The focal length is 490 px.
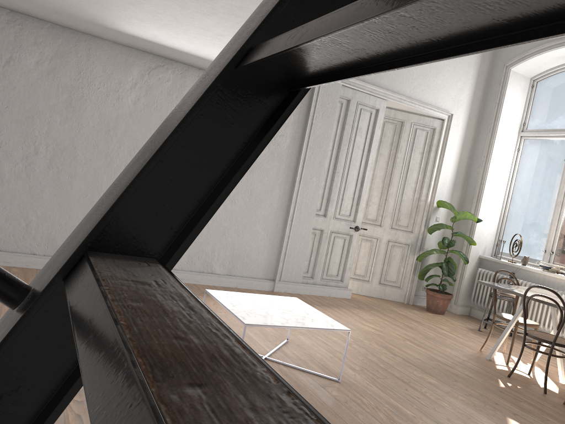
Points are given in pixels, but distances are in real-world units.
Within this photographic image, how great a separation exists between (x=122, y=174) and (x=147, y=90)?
5.20 m

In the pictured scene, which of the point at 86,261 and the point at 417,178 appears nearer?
the point at 86,261

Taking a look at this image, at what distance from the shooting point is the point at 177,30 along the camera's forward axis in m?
4.21

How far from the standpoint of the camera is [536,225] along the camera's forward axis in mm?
7050

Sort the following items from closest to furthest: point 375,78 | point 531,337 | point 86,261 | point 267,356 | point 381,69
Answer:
1. point 381,69
2. point 86,261
3. point 267,356
4. point 531,337
5. point 375,78

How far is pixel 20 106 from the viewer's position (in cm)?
482

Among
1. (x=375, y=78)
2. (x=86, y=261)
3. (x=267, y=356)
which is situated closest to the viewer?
(x=86, y=261)

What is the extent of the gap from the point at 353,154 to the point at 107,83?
3.25 m

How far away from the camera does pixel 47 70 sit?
16.0 feet

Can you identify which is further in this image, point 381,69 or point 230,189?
point 230,189

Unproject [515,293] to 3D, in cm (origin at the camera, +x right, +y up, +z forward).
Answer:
(226, -75, 474)

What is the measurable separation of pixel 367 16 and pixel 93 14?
4619 millimetres

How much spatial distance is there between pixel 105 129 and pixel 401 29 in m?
5.33

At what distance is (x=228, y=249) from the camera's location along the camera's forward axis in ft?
19.7

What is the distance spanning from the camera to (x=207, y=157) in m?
0.48

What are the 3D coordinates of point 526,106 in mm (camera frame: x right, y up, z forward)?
(3708, 1664, 7447)

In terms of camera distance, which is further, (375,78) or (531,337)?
(375,78)

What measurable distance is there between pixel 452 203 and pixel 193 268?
13.6 ft

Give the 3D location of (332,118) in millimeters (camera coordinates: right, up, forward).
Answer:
(662, 1282, 6418)

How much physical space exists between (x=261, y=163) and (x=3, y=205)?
2836 mm

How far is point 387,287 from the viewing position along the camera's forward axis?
24.2ft

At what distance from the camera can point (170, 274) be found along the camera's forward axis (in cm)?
41

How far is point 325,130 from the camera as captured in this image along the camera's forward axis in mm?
6394
